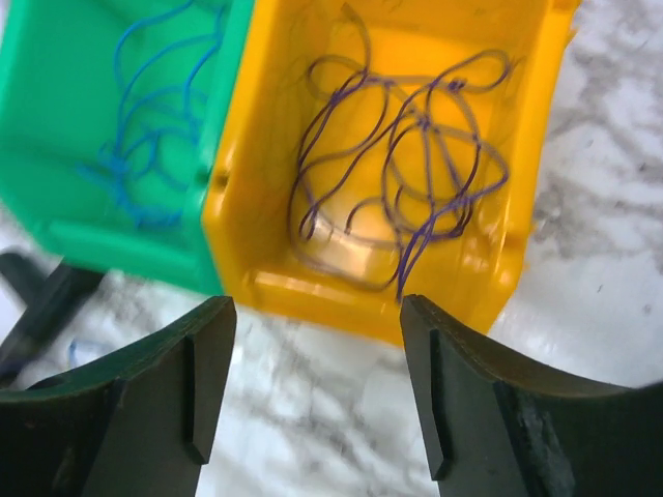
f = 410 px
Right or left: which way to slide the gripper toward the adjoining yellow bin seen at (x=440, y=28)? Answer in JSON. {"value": "right"}
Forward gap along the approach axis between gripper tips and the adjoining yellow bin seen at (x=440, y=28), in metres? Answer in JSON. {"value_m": 0.14}
